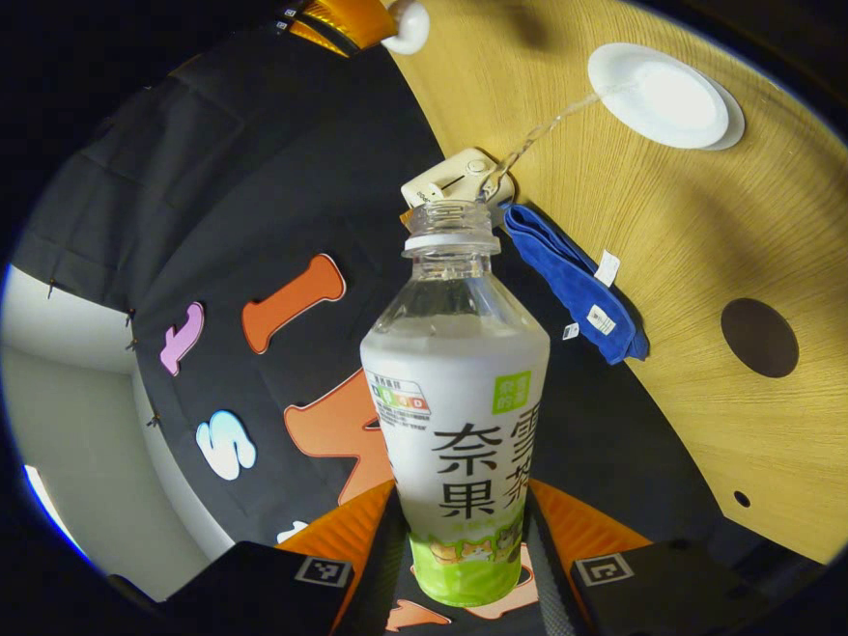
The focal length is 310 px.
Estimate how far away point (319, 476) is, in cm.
56.4
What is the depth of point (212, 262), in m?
0.52
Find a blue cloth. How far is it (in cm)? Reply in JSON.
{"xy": [548, 249], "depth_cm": 45.0}
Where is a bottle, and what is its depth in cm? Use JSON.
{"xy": [457, 341], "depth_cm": 7.6}
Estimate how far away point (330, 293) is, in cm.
61.5
